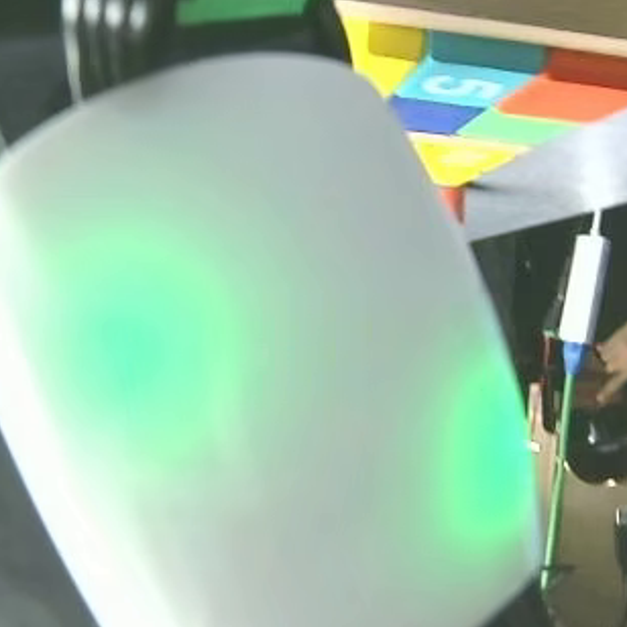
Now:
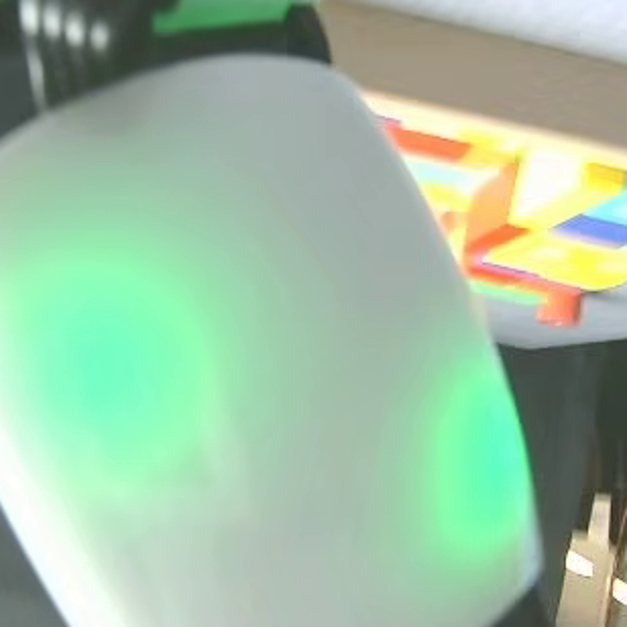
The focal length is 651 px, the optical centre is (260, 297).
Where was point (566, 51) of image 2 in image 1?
out of view
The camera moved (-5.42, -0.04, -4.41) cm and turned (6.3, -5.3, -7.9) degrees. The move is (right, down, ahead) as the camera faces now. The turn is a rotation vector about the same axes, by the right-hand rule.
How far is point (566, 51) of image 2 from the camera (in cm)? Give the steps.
Same point in image 1: out of view, so can't triangulate
Estimated depth ≈ 19.4 cm
